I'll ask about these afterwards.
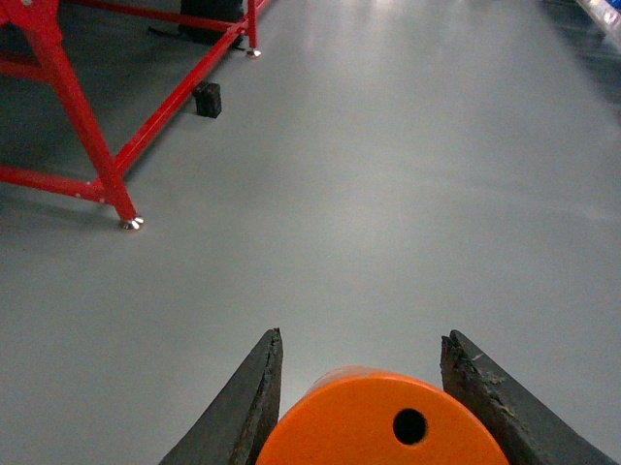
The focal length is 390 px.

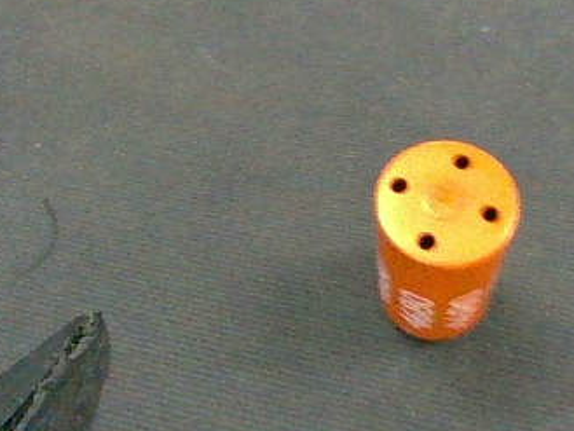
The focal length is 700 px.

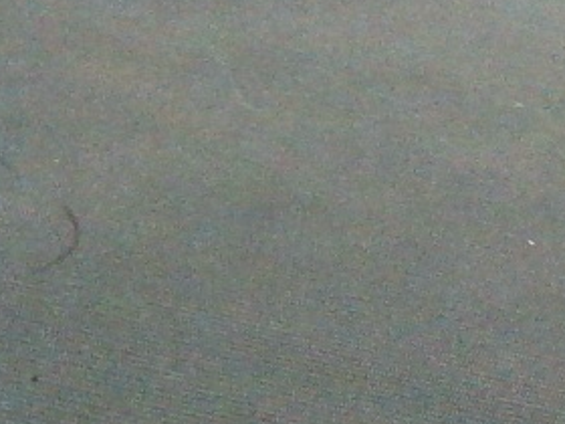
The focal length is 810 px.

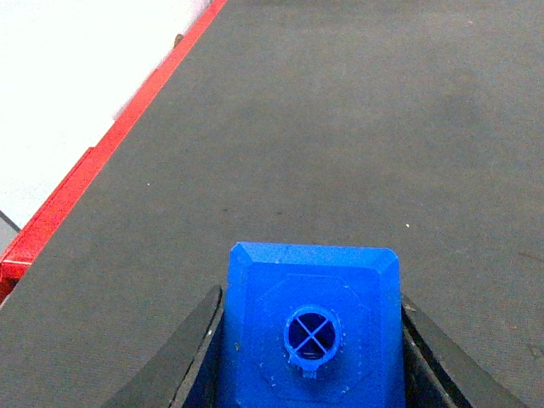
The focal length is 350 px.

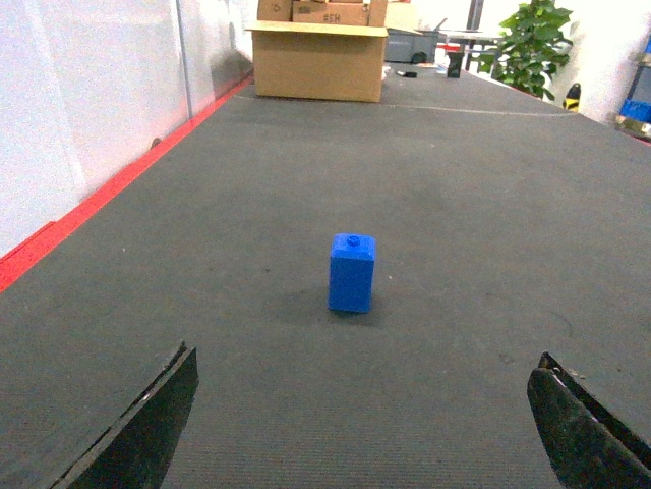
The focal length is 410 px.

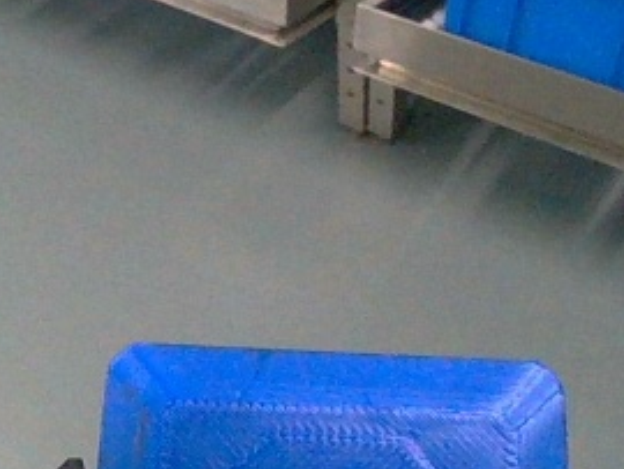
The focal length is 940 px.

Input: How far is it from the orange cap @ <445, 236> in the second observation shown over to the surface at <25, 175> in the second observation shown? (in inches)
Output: Around 8.4 inches.
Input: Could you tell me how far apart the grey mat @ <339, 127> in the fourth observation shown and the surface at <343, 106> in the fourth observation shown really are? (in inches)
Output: Around 2.4 inches.
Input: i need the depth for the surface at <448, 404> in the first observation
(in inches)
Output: Around 2.6 inches.
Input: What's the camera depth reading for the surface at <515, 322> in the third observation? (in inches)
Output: Around 12.3 inches.
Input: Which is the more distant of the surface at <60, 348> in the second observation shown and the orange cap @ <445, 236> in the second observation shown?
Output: The orange cap @ <445, 236> in the second observation shown.
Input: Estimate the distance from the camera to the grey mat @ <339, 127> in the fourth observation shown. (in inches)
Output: Around 21.3 inches.
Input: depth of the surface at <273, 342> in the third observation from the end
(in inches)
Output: Around 3.1 inches.
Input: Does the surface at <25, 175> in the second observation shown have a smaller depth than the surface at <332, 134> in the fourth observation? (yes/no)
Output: Yes.
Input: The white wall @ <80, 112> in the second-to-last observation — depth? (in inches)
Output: Around 26.2 inches.
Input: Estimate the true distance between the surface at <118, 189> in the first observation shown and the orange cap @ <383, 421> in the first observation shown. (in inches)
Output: Around 51.6 inches.
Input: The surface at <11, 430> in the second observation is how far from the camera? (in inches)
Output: Around 3.2 inches.
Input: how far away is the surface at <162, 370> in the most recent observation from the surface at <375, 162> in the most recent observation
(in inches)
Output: Around 63.0 inches.
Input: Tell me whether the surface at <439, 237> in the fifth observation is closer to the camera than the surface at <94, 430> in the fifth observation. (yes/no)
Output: No.
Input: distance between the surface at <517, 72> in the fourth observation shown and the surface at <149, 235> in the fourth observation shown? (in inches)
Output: Around 26.6 inches.
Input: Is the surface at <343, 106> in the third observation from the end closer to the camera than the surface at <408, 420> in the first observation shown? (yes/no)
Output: No.
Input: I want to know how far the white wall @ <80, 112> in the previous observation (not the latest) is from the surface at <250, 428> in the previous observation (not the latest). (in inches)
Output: Around 24.0 inches.
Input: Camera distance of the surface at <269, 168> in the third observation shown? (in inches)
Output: Around 15.2 inches.
